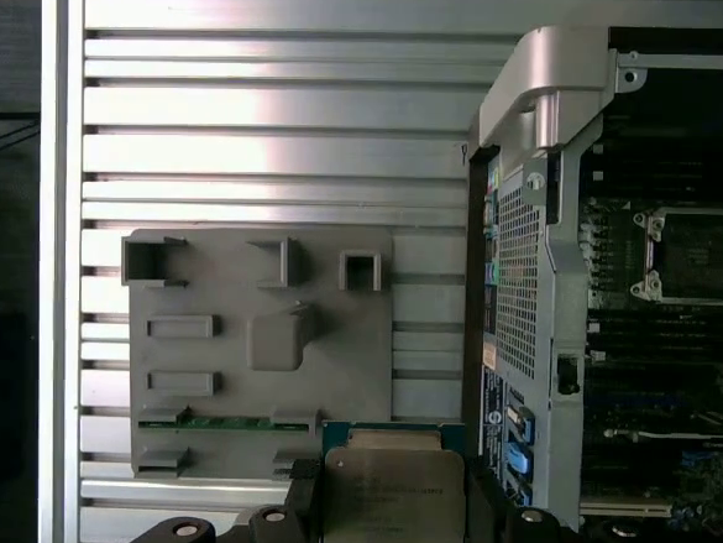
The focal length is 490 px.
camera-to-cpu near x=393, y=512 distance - 14.5 centimetres
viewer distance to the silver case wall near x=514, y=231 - 31.0 centimetres
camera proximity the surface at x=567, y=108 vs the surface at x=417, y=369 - the surface at x=567, y=108
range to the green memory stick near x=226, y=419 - 39.8 centimetres
